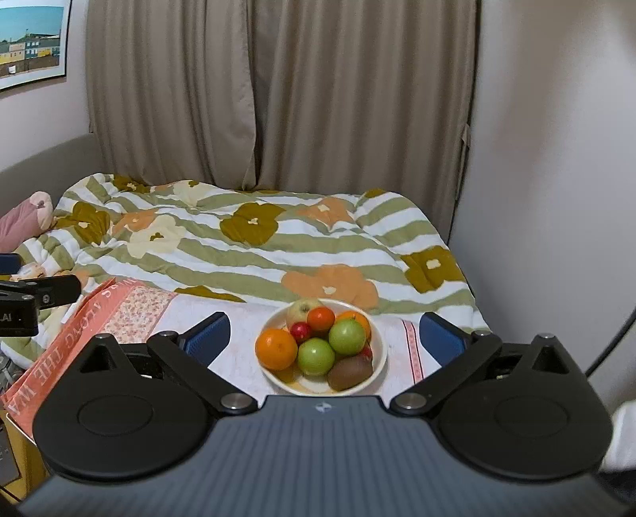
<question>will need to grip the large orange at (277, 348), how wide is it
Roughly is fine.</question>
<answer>2 in</answer>
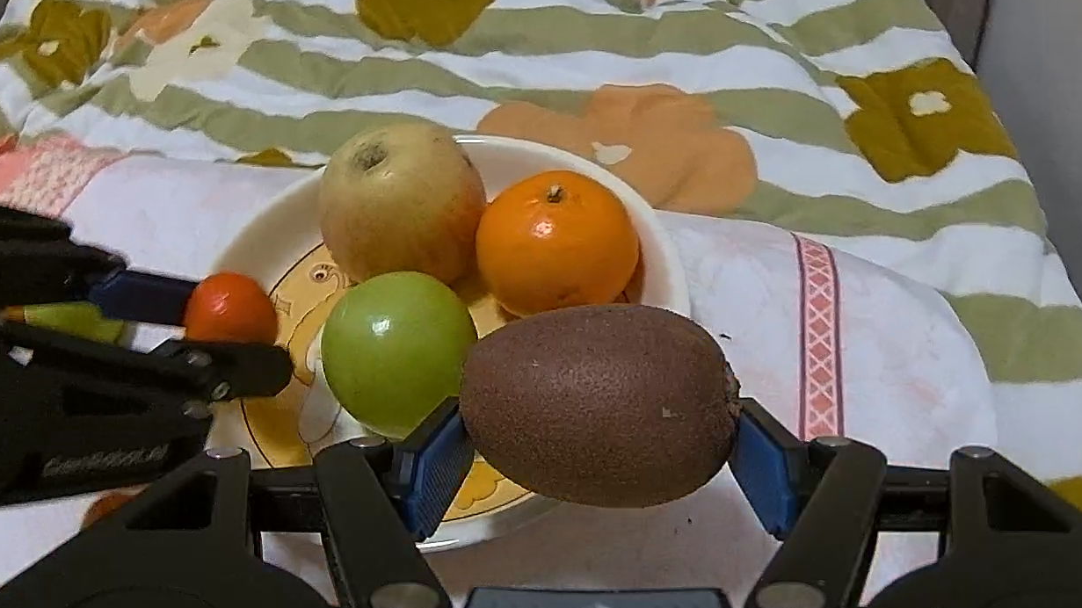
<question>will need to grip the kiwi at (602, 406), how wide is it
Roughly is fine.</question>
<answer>2 in</answer>
